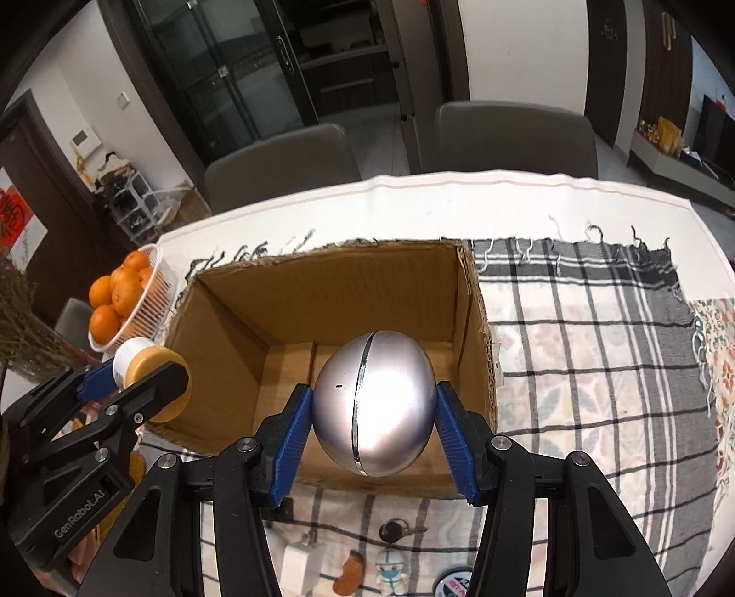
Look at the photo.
Comparing the spot at 251,273 with the spot at 384,233, the object at greater depth is the spot at 384,233.
Of the silver egg-shaped case at 374,402 and the checked cloth at 597,368, the one nearer the lens is the silver egg-shaped case.
Looking through the camera, the spot at 131,344 is about twelve centimetres away.
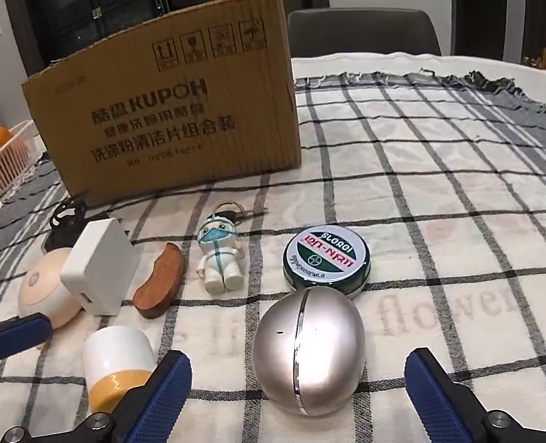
Comparing the brown cardboard box at 170,113 with the spot at 54,54, the object at greater depth is the spot at 54,54.
Of the yellow lid at 113,389 and the spot at 302,58, the one nearer the lens is the yellow lid at 113,389.
Looking through the camera, the spot at 342,43 is about sixty-seven centimetres away.
